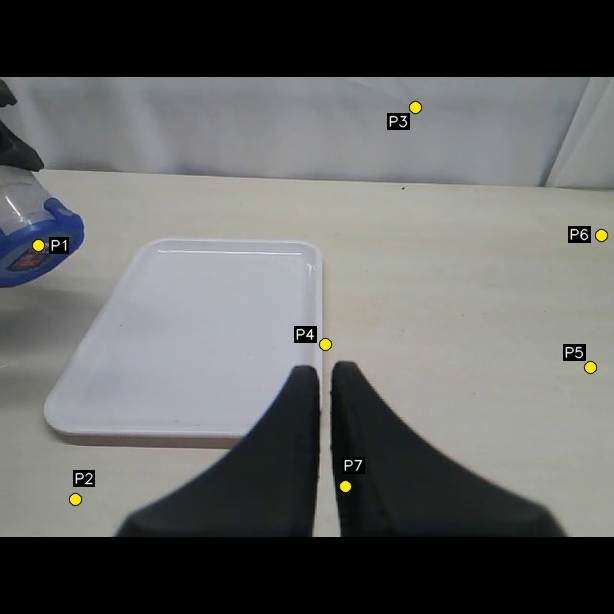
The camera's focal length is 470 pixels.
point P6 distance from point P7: 23.7 in
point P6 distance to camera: 22.5 in
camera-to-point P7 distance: 3.5 in
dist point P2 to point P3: 22.1 in
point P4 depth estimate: 15.8 in
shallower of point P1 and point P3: point P1
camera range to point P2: 11.4 in
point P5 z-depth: 15.1 in
